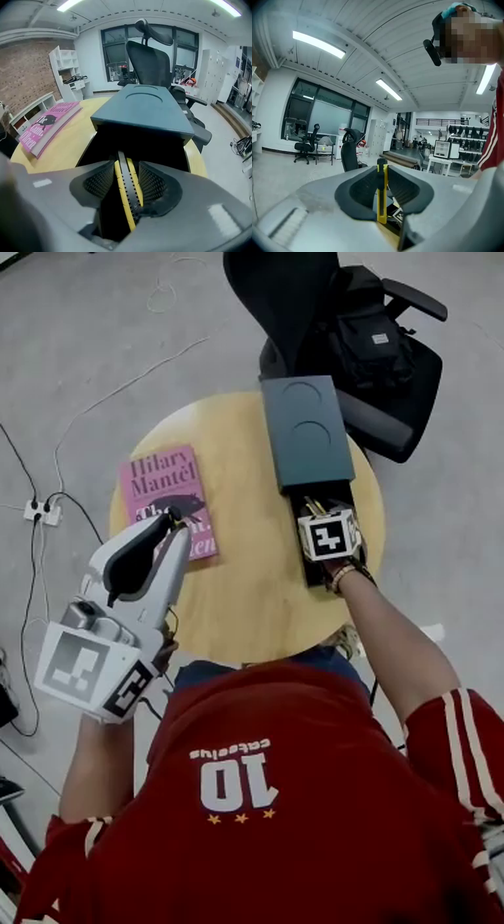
Q: How far is the spot at column 108, row 65 from where the picture was taken? In feet, please. Return JSON.
A: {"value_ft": 7.9}
Q: For this image, determine the depth of the spot at column 85, row 61. In feet, please. Return JSON.
A: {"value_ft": 7.0}
Q: Along the viewing direction, how far away is the spot at column 162, row 71? In feet, please. Return JSON.
A: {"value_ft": 1.6}
Q: Compute the depth of the spot at column 117, row 68 in camera coordinates. In feet, please. Return JSON.
A: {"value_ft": 8.1}
Q: Which is nearest the camera out of the spot at column 82, row 91 and the spot at column 105, row 109? Return JSON.
A: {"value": "spot at column 105, row 109"}
Q: distance from camera to the spot at column 109, row 78? In feet, please. Return JSON.
A: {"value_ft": 9.1}
Q: How far is the spot at column 85, row 61 from the spot at column 108, row 65? In feet, please. Return JSON.
A: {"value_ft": 3.0}
